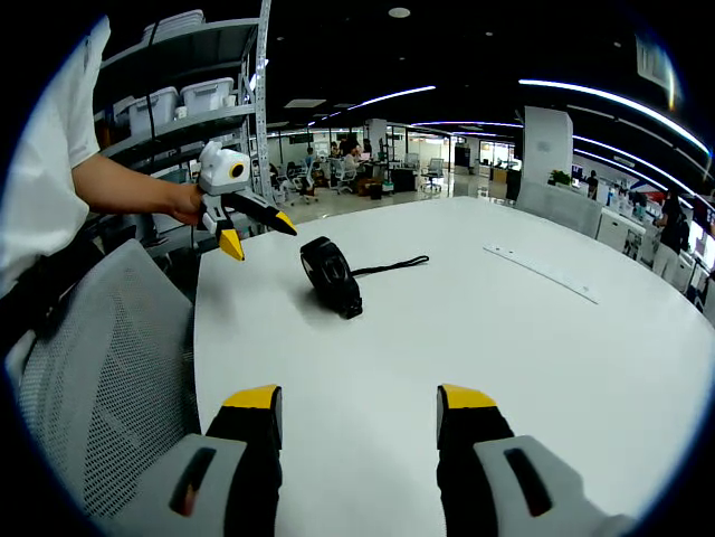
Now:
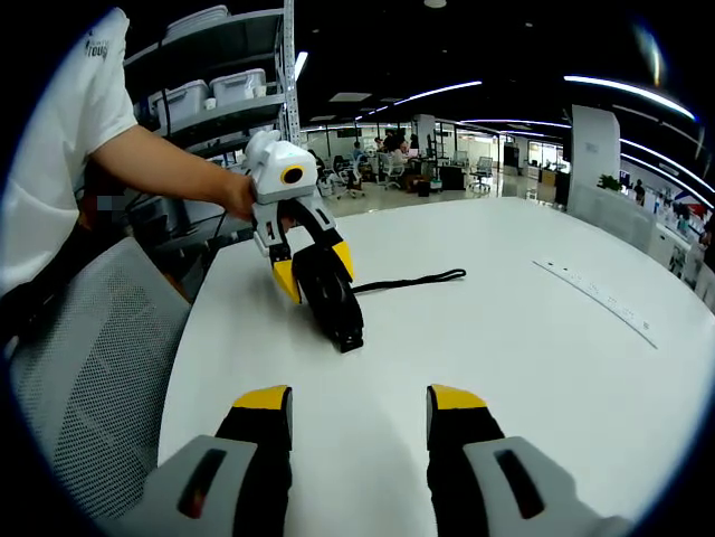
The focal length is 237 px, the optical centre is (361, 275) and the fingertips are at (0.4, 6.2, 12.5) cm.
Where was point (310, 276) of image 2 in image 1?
[318, 267]
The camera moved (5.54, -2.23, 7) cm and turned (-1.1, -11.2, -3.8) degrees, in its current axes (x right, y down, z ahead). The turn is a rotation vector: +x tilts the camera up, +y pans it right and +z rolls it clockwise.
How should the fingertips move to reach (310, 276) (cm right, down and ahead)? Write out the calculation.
Same point in image 1: (318, 267)
Lens distortion: small
Without the rotation = (318, 267) rotated by (1.1, 11.2, 3.8) degrees = (366, 261)
Parallax in x = 366 − 310 = 56 px
Pixels from centre = 366 − 361 = 5 px
Depth = (focal length × move right − pixels from centre × move ahead) ÷ parallax = (237 × 5.54 − 5 × 7) ÷ 56 = (1312.98 − 35) ÷ 56 = 1277.98 ÷ 56 = 22.8 cm
Right of the camera ≈ -5.1 cm
Down from the camera ≈ 0.1 cm
From the fingertips = (right, down, depth) − fingertips = (-5.1, 0.1, 22.8) − (0.4, 6.2, 12.5) = (-5.5, -6.1, 10.3) cm
Is that point where the fingertips would close? no
